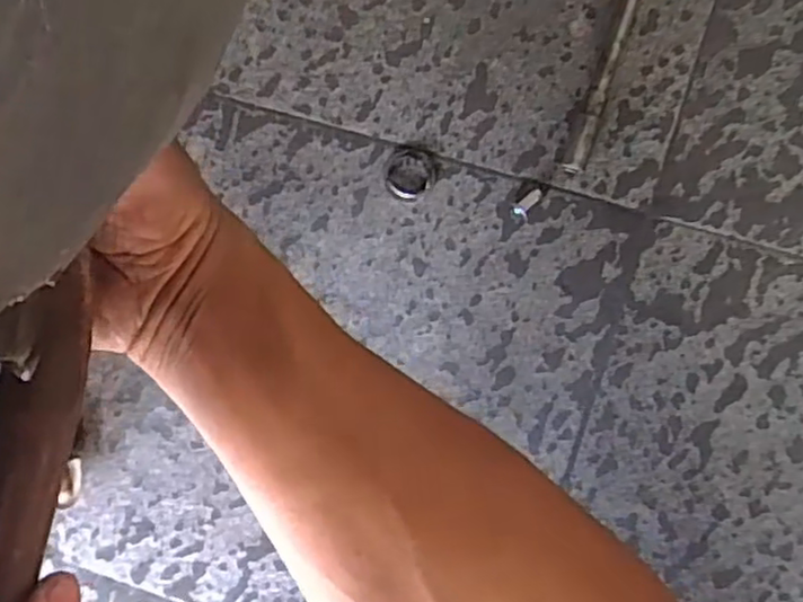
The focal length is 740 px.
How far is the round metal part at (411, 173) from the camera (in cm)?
41.7
